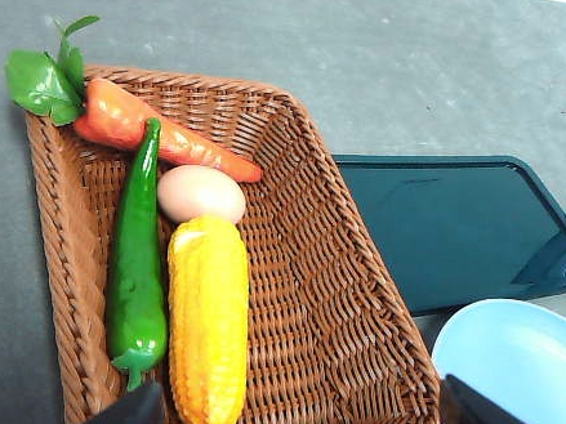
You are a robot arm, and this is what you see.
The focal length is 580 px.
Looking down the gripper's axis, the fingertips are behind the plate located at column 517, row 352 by 30.4 cm.
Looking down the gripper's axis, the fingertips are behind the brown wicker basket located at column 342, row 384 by 21.5 cm.
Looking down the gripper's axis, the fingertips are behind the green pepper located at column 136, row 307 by 18.6 cm.
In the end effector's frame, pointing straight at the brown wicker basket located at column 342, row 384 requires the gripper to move down.
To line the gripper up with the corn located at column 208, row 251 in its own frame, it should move 5.7 cm to the left and 4.9 cm down.
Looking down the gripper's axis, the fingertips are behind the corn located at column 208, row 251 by 21.8 cm.
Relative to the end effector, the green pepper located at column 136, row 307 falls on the left.
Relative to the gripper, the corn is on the left.
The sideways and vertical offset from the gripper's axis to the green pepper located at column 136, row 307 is 9.2 cm to the left and 6.9 cm down.
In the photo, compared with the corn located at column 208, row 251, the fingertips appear lower.
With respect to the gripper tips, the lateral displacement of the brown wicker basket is 2.4 cm to the right.
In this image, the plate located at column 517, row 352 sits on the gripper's right.
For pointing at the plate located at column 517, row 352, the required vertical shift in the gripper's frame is down.
